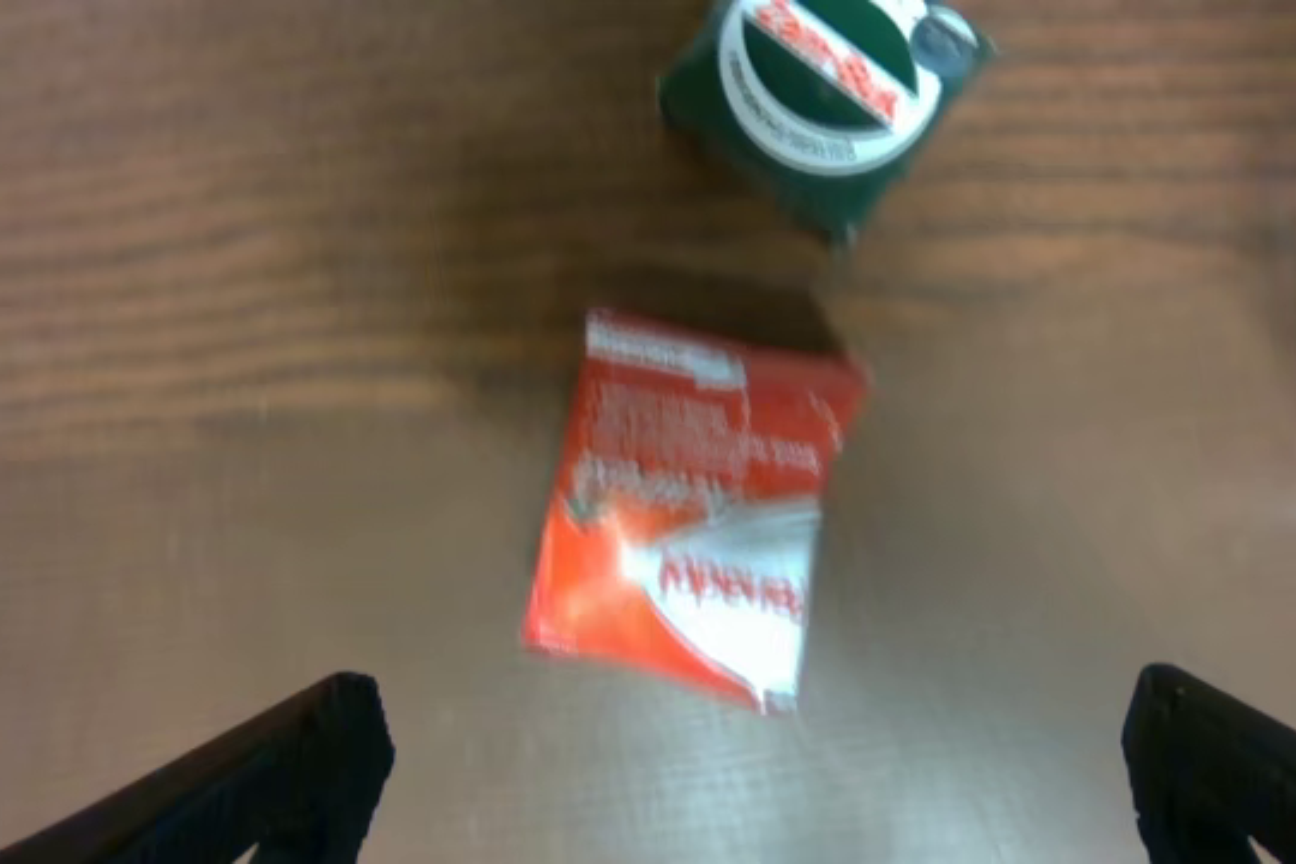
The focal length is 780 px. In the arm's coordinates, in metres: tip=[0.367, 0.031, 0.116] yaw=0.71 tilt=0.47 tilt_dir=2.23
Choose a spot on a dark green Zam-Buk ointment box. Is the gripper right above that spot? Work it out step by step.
Dark green Zam-Buk ointment box: pixel (814, 85)
Going straight down, the gripper lands at: (724, 582)
Error right in the picture ~ 0.021 m
Error up in the picture ~ 0.122 m
Picture right, in the arm's axes = (cos(yaw), sin(yaw)) = (cos(0.71), sin(0.71)) = (0.758, 0.652)
Picture up, in the arm's axes = (-sin(yaw), cos(yaw)) = (-0.652, 0.758)
Move = error right * picture right + error up * picture up = 0.021 * (0.758, 0.652) + 0.122 * (-0.652, 0.758) = (-0.064, 0.106) m
Target = tip + move = (0.367, 0.031) + (-0.064, 0.106) = (0.303, 0.137) m
Distance to move = sqrt((-0.064)**2 + 0.106**2) = 0.124 m
Lined up (within 0.02 m)? 0.124 >= 0.02, so no
